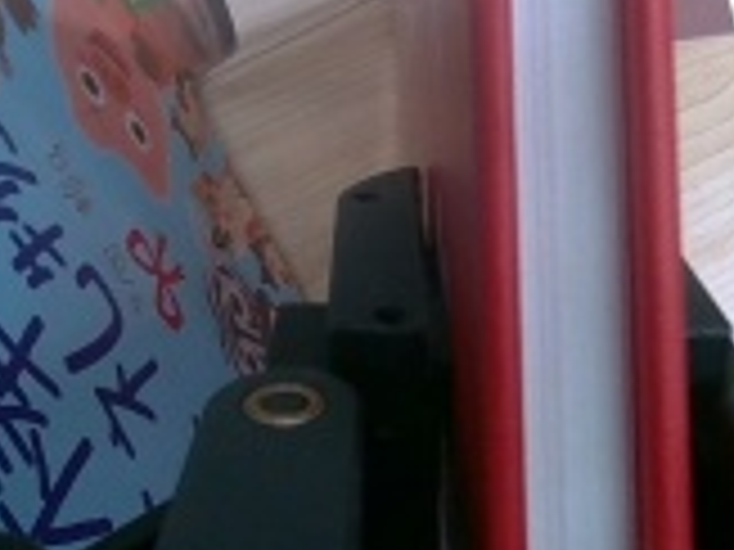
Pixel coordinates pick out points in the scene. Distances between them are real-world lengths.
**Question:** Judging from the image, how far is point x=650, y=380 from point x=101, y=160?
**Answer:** 0.163 m

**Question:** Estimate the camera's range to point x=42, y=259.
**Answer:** 0.171 m

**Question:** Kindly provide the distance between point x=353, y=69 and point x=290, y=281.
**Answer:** 0.068 m

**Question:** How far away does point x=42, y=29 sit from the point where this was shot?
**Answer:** 0.206 m

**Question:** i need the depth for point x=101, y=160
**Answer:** 0.208 m

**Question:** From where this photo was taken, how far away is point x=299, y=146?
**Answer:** 0.300 m

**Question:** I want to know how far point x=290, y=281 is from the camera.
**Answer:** 0.295 m

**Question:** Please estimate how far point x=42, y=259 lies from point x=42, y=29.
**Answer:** 0.062 m

